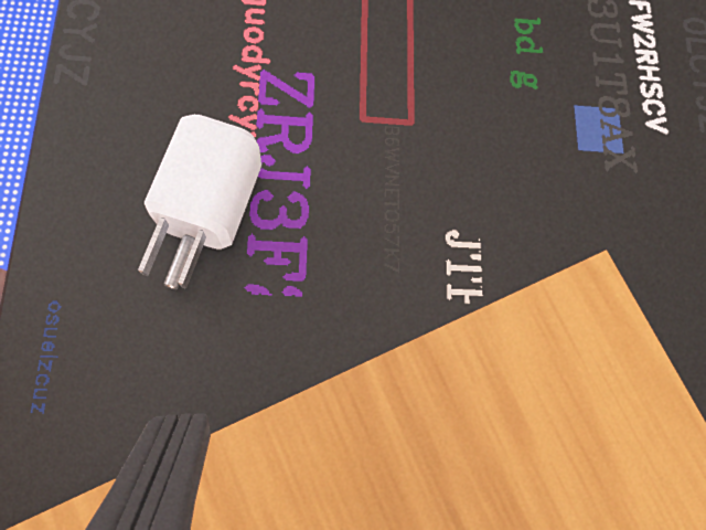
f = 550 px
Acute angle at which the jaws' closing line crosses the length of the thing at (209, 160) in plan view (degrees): 70 deg
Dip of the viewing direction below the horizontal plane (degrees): 74 deg
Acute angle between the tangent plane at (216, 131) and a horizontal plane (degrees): 1 deg
